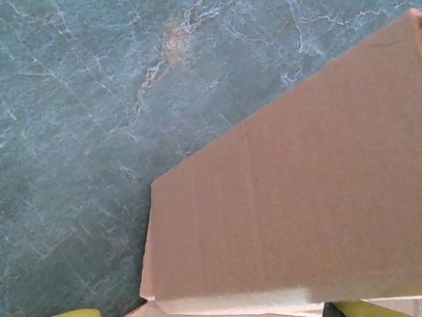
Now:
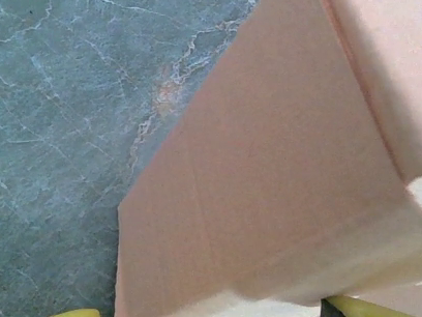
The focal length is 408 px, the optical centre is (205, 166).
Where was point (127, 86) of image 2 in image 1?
[138, 29]
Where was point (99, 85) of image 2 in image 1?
[111, 25]
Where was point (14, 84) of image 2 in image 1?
[27, 14]
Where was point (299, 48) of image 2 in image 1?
moved
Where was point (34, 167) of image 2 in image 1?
[44, 101]
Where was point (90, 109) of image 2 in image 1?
[101, 48]
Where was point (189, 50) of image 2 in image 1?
out of view
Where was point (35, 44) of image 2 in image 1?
out of view
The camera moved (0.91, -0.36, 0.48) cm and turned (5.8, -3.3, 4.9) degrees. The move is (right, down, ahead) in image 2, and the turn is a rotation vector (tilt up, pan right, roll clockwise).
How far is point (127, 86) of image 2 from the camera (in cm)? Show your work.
Same point in image 1: (138, 29)
Lens distortion: small
Without the rotation = (138, 29) rotated by (-5.8, 3.3, -4.9) degrees = (154, 79)
Shift in x = 154 - 127 = 27 px
Pixels from centre = 154 - 205 = -51 px
Depth = (focal length × move right - pixels from centre × move ahead) / shift = (408 × 0.91 - (-51) × 0.48) / 27 = (371.28 - (-24.48)) / 27 = 395.76 / 27 = 14.7 cm
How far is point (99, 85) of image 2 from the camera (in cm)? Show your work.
Same point in image 1: (111, 25)
Lens distortion: small
Without the rotation = (111, 25) rotated by (-5.8, 3.3, -4.9) degrees = (128, 78)
Shift in x = 128 - 99 = 29 px
Pixels from centre = 128 - 205 = -77 px
Depth = (focal length × move right - pixels from centre × move ahead) / shift = (408 × 0.91 - (-77) × 0.48) / 29 = (371.28 - (-36.96)) / 29 = 408.24 / 29 = 14.1 cm
